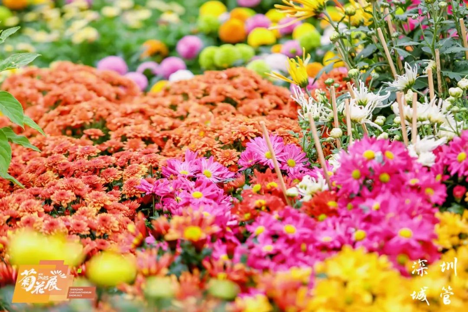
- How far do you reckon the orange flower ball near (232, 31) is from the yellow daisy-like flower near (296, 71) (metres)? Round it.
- 1.1 metres.
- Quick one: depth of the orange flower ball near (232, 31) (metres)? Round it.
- 2.3 metres.
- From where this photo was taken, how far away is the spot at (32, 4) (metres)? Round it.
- 3.1 metres.
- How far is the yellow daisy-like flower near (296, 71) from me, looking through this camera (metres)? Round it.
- 1.2 metres.
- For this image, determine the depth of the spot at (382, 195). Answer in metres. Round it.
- 0.9 metres.
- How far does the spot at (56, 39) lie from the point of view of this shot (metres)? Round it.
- 2.5 metres.
